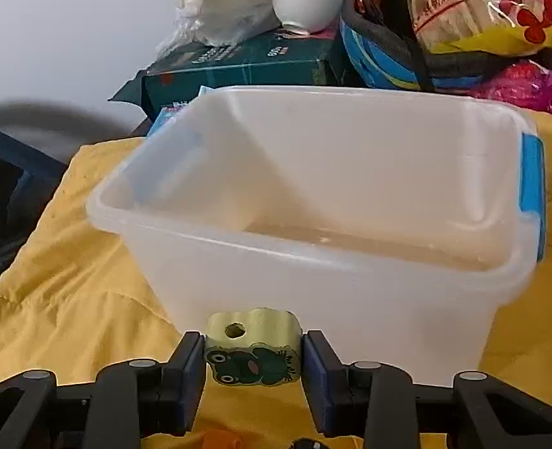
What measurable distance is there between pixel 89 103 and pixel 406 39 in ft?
2.23

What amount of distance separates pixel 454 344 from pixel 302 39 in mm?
467

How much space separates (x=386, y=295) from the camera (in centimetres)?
22.6

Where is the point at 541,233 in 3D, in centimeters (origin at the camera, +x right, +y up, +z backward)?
(12.6, -0.4, -20.5)

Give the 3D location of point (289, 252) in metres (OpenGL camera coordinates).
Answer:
(0.006, -0.013, -0.225)

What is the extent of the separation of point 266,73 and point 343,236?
0.815ft

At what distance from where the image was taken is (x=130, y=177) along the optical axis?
12.72 inches

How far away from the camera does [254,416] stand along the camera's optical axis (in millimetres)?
299

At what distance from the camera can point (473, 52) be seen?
473 mm

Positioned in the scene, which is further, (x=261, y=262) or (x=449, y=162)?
(x=449, y=162)

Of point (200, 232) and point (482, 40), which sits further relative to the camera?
point (482, 40)

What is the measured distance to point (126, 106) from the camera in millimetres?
906

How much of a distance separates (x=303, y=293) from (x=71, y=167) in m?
0.42

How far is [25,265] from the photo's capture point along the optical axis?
0.43m

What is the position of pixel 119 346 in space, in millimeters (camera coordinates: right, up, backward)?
(-124, -97, -363)

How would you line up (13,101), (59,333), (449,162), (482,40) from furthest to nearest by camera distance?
1. (13,101)
2. (482,40)
3. (59,333)
4. (449,162)

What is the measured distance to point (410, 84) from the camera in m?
0.51

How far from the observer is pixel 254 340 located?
12.5cm

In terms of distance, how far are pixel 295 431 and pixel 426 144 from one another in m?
0.22

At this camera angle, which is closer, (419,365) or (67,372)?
(419,365)

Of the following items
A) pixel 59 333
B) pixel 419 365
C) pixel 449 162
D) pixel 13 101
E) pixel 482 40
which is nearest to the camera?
pixel 419 365

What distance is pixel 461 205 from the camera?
353 millimetres

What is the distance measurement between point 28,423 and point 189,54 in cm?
64.1
